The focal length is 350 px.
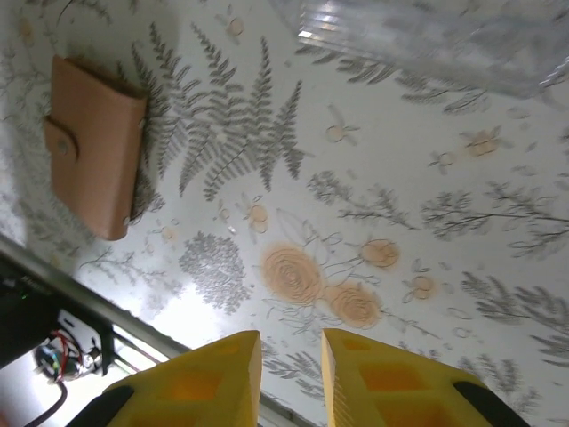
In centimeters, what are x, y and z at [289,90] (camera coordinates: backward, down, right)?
(-17.2, -6.1, 0.1)

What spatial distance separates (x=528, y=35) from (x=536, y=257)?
0.09m

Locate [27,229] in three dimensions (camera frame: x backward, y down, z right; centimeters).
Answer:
(-33.7, 1.6, -25.6)

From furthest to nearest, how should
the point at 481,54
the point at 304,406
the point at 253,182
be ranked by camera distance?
the point at 304,406 > the point at 253,182 > the point at 481,54

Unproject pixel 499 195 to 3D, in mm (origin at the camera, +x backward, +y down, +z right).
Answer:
(-147, -8, 91)

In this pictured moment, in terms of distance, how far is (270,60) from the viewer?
0.562 ft

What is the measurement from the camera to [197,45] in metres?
0.19

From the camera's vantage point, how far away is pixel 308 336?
0.732ft

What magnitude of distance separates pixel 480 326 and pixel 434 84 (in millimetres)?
119

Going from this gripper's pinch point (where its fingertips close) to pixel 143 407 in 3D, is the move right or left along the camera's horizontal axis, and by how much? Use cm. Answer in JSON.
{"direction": "left", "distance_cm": 2.5}

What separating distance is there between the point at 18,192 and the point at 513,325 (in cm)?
39.8

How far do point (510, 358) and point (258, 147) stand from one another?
16.8cm

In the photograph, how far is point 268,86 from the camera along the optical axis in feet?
0.58

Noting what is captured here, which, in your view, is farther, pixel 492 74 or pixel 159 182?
pixel 159 182

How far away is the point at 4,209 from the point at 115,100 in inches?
9.45

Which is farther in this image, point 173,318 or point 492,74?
point 173,318

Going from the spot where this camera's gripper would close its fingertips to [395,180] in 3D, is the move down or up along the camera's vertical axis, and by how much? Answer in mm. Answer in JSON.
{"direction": "up", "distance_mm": 51}

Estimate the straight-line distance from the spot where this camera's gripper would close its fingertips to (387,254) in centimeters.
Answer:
10.1

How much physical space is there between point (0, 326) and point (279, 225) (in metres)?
0.31

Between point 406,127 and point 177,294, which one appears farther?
point 177,294

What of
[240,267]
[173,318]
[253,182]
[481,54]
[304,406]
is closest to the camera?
[481,54]

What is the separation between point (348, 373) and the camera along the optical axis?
67 mm

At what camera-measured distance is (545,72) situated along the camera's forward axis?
0.13 metres

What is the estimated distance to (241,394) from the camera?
0.202 ft

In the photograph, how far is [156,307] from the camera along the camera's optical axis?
0.940 feet

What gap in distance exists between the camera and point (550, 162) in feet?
0.45

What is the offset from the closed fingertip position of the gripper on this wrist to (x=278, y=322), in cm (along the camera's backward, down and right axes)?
(-13.7, 3.7, -0.7)
